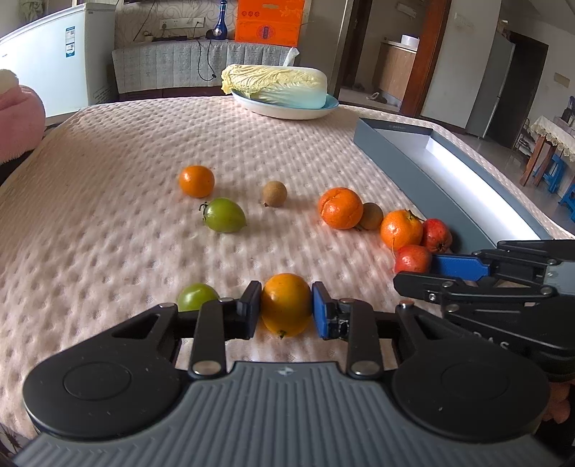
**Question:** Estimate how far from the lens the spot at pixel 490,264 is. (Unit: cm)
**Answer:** 14.6 centimetres.

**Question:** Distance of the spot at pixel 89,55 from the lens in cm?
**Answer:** 102.1 centimetres.

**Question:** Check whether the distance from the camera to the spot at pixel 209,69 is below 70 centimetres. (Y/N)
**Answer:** N.

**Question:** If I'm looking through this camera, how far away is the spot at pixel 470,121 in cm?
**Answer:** 256.3 centimetres.

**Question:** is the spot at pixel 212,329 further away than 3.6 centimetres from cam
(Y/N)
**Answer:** Y.

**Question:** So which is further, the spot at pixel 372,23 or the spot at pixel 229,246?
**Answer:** The spot at pixel 372,23.

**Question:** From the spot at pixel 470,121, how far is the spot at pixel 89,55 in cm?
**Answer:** 378.8 centimetres.

